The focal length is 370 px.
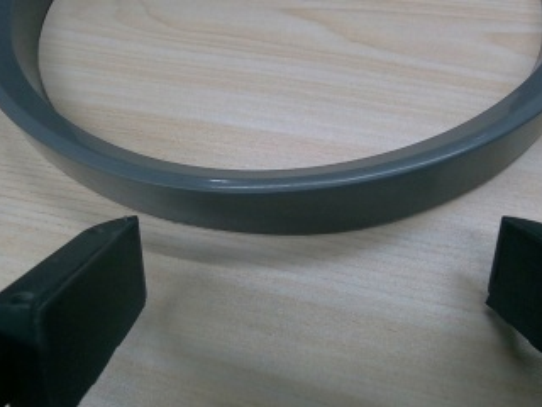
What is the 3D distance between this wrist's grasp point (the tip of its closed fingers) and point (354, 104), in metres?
0.051

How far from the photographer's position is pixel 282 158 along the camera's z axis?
12.5cm

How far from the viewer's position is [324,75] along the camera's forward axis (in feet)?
0.467

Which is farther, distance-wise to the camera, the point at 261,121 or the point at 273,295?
the point at 261,121

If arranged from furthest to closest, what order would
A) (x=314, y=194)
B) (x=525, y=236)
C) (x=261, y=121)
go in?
(x=261, y=121)
(x=314, y=194)
(x=525, y=236)

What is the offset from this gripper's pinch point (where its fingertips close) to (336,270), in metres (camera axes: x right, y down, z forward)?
(0.006, 0.013, -0.006)

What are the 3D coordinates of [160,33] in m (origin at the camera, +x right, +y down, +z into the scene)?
(-0.049, -0.076, 0.164)

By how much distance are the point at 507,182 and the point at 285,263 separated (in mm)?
75

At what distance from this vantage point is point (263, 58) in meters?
0.150

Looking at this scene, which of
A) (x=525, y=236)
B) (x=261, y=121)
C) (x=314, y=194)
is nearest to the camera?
(x=525, y=236)

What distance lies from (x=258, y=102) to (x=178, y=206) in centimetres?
5.5

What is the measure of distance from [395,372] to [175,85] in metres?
0.126

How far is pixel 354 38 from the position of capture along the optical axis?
0.497 ft

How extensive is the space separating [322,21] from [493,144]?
0.096 metres

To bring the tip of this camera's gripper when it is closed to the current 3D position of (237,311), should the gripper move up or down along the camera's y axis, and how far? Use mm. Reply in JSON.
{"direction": "down", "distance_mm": 24}

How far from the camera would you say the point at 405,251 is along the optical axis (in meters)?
0.107

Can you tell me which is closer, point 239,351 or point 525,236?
point 525,236

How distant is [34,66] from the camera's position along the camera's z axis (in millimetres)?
155

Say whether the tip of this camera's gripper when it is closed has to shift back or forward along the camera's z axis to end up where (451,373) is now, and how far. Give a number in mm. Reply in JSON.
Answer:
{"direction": "back", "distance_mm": 21}

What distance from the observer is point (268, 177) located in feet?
0.313

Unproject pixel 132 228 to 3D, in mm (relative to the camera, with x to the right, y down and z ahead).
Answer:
(-29, 5, 79)

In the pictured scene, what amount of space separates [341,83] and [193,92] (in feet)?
0.187

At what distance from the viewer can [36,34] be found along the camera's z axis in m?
0.168

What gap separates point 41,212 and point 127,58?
7.4cm

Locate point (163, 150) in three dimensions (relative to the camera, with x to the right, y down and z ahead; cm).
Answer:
(-3.8, -1.9, 13.1)

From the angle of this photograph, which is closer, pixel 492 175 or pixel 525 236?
pixel 525 236

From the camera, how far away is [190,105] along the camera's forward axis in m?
0.141
